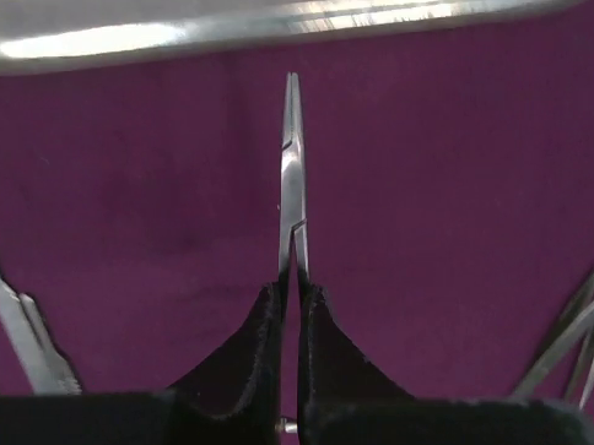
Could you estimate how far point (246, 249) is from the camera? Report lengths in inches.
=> about 8 inches
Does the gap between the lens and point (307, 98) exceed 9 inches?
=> no
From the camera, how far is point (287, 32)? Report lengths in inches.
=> about 6 inches
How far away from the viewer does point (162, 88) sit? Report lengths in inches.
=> about 7 inches
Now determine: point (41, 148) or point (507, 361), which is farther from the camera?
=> point (507, 361)
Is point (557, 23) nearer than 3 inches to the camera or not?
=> no
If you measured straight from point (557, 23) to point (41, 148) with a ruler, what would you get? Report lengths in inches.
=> about 8 inches
